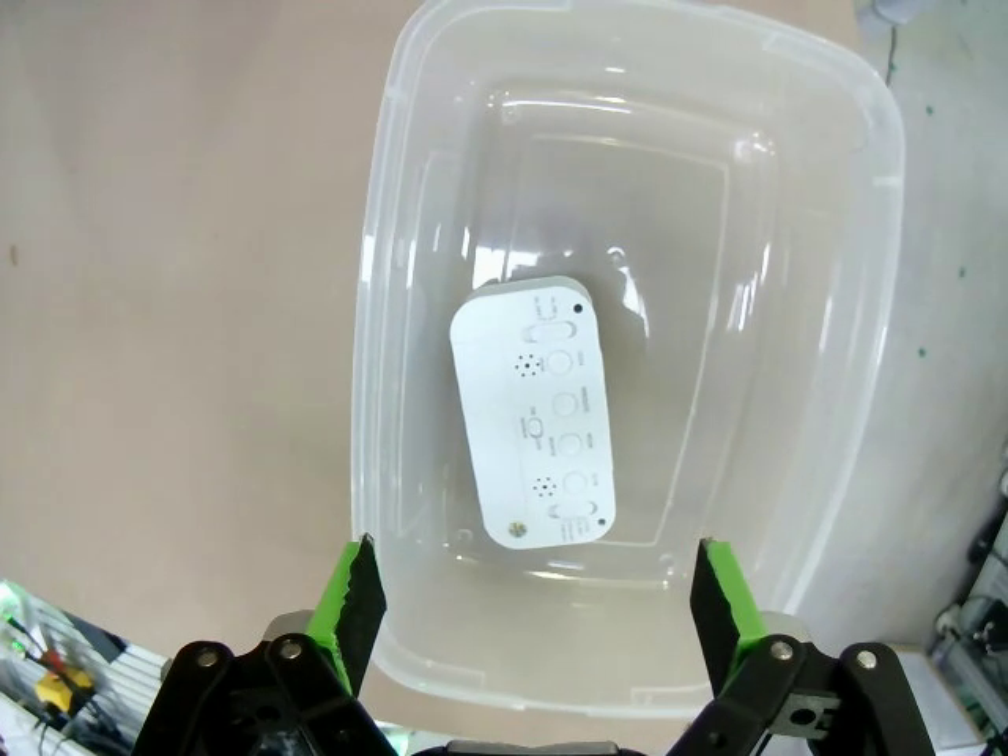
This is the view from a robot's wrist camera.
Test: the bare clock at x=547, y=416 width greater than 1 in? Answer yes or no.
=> yes
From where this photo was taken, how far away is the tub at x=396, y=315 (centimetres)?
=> About 23.2 cm.
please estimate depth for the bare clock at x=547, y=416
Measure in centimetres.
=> Roughly 28.1 cm from the viewpoint.
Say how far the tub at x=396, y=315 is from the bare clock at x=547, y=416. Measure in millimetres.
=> Just about 93 mm.
